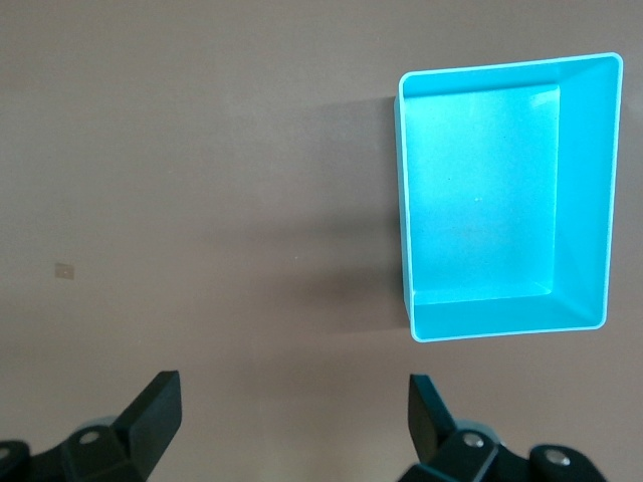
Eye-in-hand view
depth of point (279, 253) 57.1 cm
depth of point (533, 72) 45.5 cm
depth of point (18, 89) 53.2 cm
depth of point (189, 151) 54.3 cm
